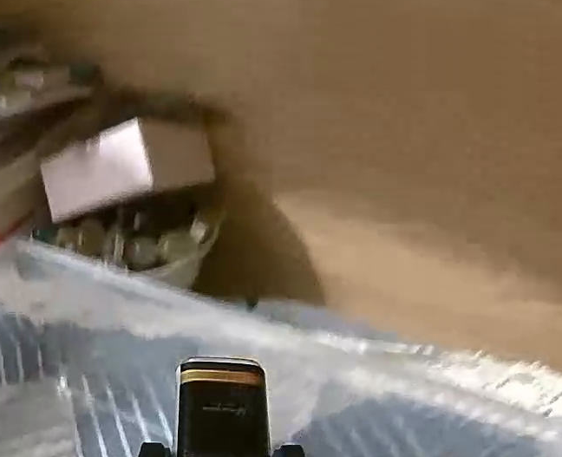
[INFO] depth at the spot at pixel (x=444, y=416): 238 mm
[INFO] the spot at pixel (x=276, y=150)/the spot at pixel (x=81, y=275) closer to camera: the spot at pixel (x=81, y=275)
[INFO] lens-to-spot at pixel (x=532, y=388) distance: 235 mm
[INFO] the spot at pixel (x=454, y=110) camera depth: 256 mm
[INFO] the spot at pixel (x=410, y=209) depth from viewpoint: 289 mm
